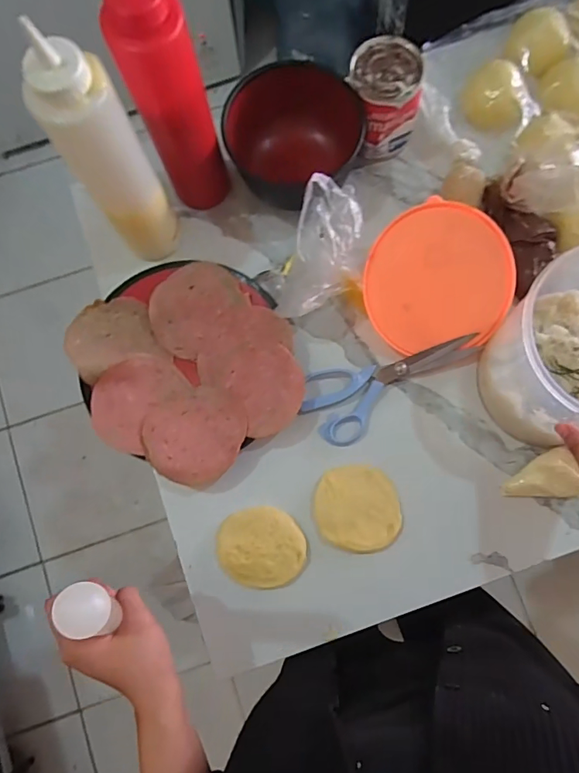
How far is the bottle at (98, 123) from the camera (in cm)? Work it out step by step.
Opposite edges: (24, 15), (147, 261)
Physical size ≈ 24.9 cm
Size in pixels = √((147 - 24)² + (261 - 15)²) = 275 px
Focal length ≈ 460 px
Depth = focal length × physical size / size in pixels = 460 × 24.9 / 275 = 41.7 cm
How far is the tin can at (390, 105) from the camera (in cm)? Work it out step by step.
Opposite edges: (385, 35), (385, 159)
Physical size ≈ 13.4 cm
Size in pixels = 159 - 35 = 124 px
Depth = focal length × physical size / size in pixels = 460 × 13.4 / 124 = 49.7 cm
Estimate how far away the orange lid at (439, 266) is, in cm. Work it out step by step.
Opposite edges: (435, 196), (435, 346)
Physical size ≈ 15.3 cm
Size in pixels = 346 - 196 = 150 px
Depth = focal length × physical size / size in pixels = 460 × 15.3 / 150 = 46.9 cm
